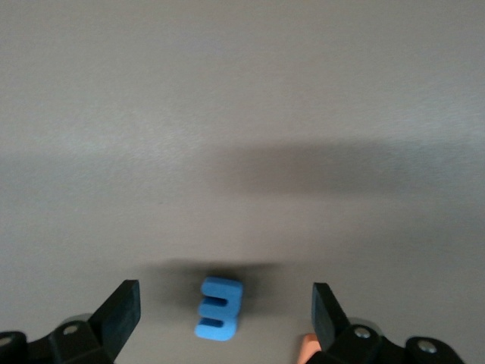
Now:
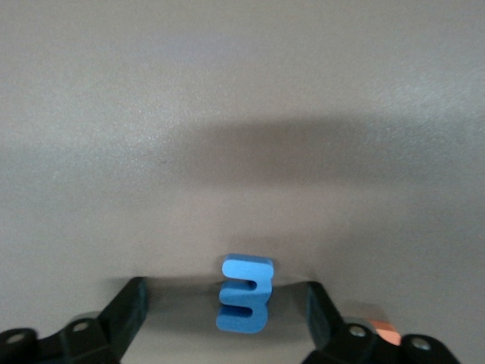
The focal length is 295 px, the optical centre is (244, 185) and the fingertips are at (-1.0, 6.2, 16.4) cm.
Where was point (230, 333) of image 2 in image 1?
[207, 339]
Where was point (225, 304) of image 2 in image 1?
[203, 316]
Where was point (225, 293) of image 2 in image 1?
[203, 308]
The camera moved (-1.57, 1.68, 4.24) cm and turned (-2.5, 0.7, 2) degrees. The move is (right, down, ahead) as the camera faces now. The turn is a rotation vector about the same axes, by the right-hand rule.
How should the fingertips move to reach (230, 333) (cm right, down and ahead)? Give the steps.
Match in image 1: (207, 339)
Lens distortion: small
With the camera's turn undone = (207, 339) rotated by (2.5, -0.7, -2) degrees = (209, 324)
Disparity in x = 209 - 230 = -21 px
Pixels from centre = 209 - 244 = -35 px
Depth = (focal length * move right - pixels from centre * move ahead) / disparity = (295 * (-1.57) - (-35) * 4.24) / (-21) = (-463.15 - (-148.4)) / (-21) = -314.75 / (-21) = 15.0 cm
Right of the camera = (x - centre x) * depth / focal length = (230 - 244) * 15.0 / 295 = -0.7 cm
Down from the camera = (y - centre y) * depth / focal length = (333 - 185) * 15.0 / 295 = 7.5 cm
From the fingertips = (right, down, depth) - fingertips = (-0.7, 7.5, 15.0) - (-1.0, 6.2, 16.4) = (0.3, 1.3, -1.4) cm
If I closed now, would that point be between the fingertips? maybe
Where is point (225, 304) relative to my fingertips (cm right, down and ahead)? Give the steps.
Match in image 1: (203, 316)
Lens distortion: small
With the camera's turn undone = (203, 316) rotated by (2.5, -0.7, -2) degrees = (204, 302)
Disparity in x = 204 - 225 = -21 px
Pixels from centre = 204 - 244 = -40 px
Depth = (focal length * move right - pixels from centre * move ahead) / disparity = (295 * (-1.57) - (-40) * 4.24) / (-21) = (-463.15 - (-169.6)) / (-21) = -293.55 / (-21) = 14.0 cm
Right of the camera = (x - centre x) * depth / focal length = (225 - 244) * 14.0 / 295 = -0.9 cm
Down from the camera = (y - centre y) * depth / focal length = (304 - 185) * 14.0 / 295 = 5.6 cm
From the fingertips = (right, down, depth) - fingertips = (-0.9, 5.6, 14.0) - (-1.0, 6.2, 16.4) = (0.1, -0.6, -2.4) cm
If I closed now, would that point be between the fingertips? yes
